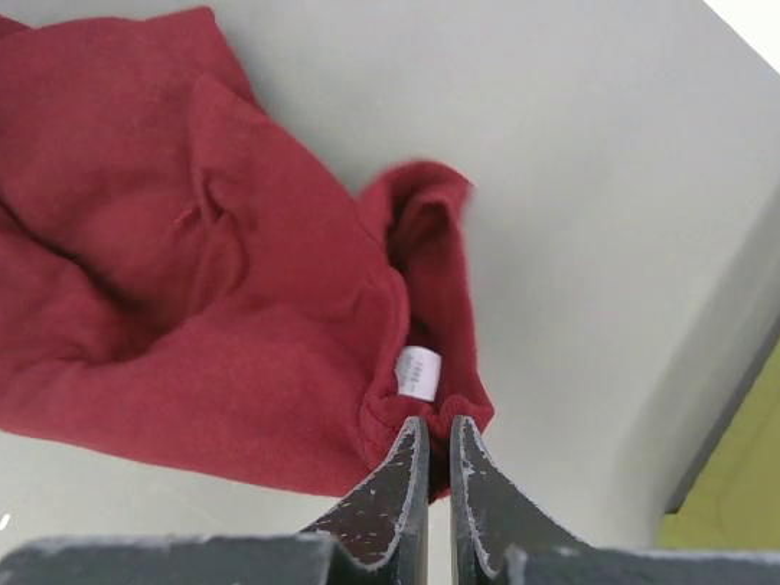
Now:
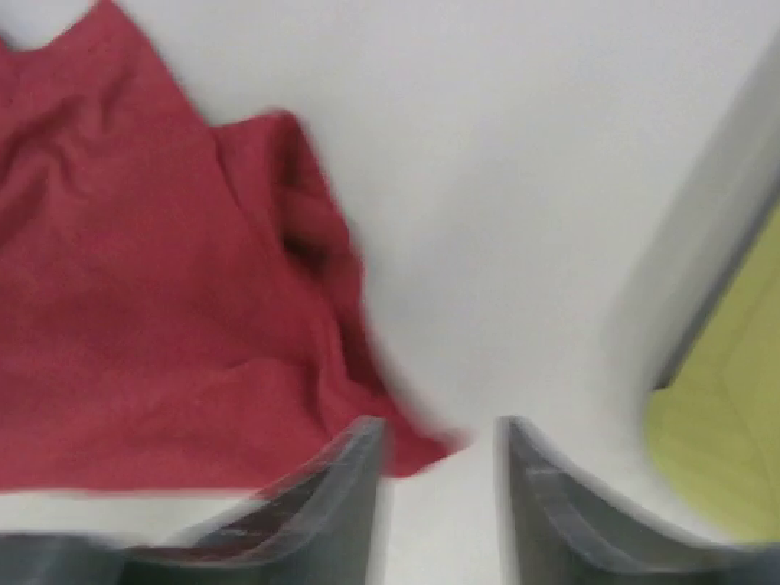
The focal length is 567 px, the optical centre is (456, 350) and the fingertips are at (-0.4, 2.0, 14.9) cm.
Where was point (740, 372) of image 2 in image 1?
[734, 507]
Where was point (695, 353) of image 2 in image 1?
[699, 485]
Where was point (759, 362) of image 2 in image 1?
[750, 500]
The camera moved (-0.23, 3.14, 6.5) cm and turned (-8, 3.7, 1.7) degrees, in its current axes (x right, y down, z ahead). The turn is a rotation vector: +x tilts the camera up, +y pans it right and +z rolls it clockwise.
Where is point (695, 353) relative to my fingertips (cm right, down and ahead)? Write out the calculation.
In image 1: (699, 485)
Lens distortion: small
With the camera's turn undone = (699, 485) rotated by (8, -3.7, -1.7) degrees = (655, 395)
Parallax in y = 395 − 353 = 42 px
Pixels from centre = 395 − 350 = 45 px
Depth = (focal length × move down − pixels from centre × move ahead) / parallax = (567 × 3.14 − 45 × 6.5) / 42 = (1780.38 − 292.5) / 42 = 1487.88 / 42 = 35.4 cm
Right of the camera = (x − centre x) × depth / focal length = (695 − 456) × 35.4 / 567 = 14.9 cm
Down from the camera = (y − centre y) × depth / focal length = (353 − 350) × 35.4 / 567 = 0.2 cm
Offset = (right, down, depth) − fingertips = (14.9, 0.2, 35.4) − (-0.4, 2.0, 14.9) = (15.3, -1.8, 20.5) cm
Would closing now pinch that exact spot? no
